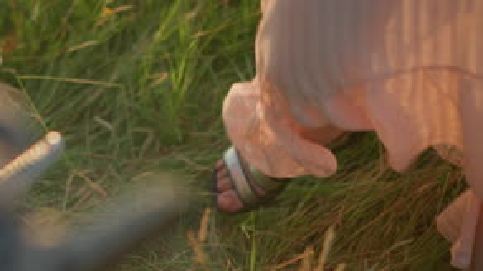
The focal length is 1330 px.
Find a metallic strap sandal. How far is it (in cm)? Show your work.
Position in the image: (248, 180)
Edges: (224, 161), (273, 197)
Size in pixels = √((273 − 224)² + (197 − 161)²) = 61 px
Physical size ≈ 8.7 cm
Depth = focal length × physical size ÷ size in pixels = 1330 × 8.7 ÷ 61 = 189.7 cm
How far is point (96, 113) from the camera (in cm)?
208.8
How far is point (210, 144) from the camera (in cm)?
203.2
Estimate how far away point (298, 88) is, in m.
1.575
